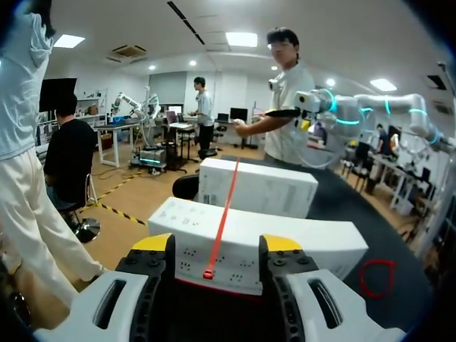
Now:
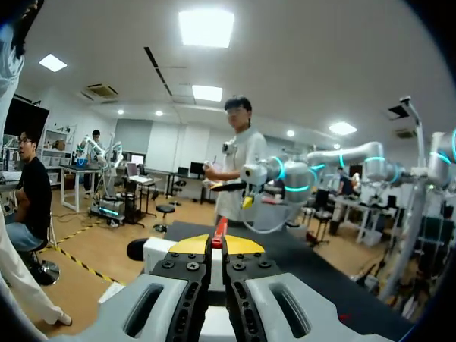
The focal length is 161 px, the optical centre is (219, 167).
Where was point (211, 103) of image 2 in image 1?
[247, 49]
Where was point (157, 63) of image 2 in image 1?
[184, 15]
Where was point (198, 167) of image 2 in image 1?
[238, 113]
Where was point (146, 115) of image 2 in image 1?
[179, 67]
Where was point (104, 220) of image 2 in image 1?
[145, 170]
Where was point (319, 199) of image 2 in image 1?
[358, 154]
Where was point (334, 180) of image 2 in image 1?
[373, 138]
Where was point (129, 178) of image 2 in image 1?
[169, 126]
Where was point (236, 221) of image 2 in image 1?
[281, 160]
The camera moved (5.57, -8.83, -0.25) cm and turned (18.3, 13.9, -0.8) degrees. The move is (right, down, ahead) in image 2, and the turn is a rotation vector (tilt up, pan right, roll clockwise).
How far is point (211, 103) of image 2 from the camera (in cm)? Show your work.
In image 1: (247, 49)
Lens distortion: too large to triangulate
Depth by eye ≈ 370.8 cm
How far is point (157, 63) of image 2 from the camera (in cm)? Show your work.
In image 1: (184, 15)
Lens distortion: too large to triangulate
Depth by eye ≈ 205.3 cm
